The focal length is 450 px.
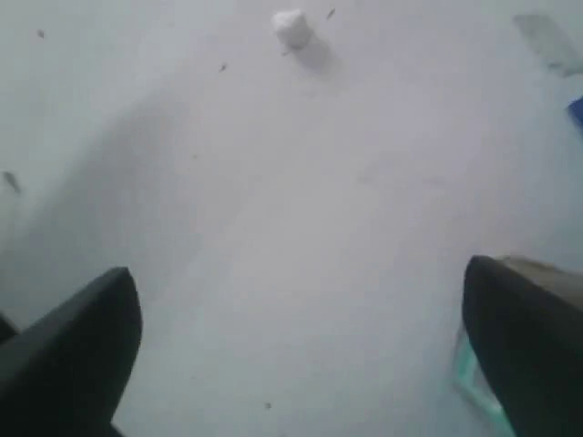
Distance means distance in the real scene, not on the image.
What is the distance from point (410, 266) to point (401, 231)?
2.1 cm

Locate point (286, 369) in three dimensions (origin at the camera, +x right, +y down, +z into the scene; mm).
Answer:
(-2, 101, 268)

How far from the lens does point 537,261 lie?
269 millimetres

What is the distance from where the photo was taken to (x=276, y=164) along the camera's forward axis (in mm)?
284

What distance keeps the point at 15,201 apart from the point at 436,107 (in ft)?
0.90

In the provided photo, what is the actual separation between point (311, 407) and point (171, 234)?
0.437ft

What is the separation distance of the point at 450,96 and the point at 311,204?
4.38 inches

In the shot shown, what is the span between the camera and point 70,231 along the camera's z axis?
11.16 inches

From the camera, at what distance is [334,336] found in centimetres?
26.9

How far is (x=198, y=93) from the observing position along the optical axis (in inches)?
11.47

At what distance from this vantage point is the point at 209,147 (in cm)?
28.6

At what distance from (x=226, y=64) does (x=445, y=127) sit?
14.6 centimetres

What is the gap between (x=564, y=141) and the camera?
27.9 centimetres

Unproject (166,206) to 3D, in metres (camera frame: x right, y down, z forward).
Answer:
(-0.078, 0.005, 0.283)

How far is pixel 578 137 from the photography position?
0.28 m

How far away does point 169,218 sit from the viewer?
0.28 meters

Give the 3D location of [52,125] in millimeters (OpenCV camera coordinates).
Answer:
(-153, -47, 293)
